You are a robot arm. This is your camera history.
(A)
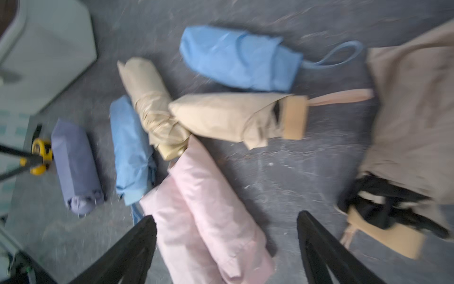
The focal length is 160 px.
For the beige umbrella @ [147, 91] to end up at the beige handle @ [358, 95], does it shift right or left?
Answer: right
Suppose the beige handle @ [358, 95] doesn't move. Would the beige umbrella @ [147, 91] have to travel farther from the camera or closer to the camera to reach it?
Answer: closer
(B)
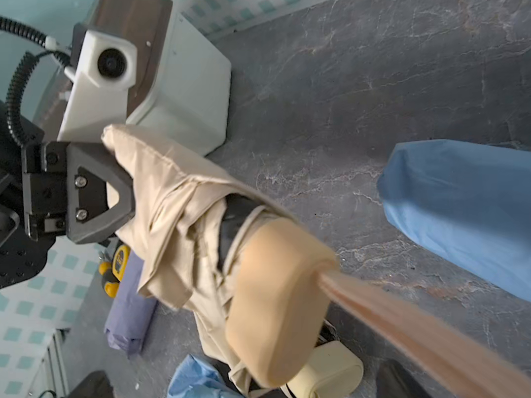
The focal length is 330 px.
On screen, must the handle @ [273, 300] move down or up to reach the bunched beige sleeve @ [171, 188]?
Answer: up
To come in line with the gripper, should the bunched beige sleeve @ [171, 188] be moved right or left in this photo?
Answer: right
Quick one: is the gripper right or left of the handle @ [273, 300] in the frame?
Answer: left
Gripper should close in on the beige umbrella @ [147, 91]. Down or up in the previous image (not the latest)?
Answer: up
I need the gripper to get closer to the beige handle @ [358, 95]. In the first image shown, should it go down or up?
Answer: up
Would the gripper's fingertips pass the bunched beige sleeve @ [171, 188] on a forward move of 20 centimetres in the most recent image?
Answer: yep
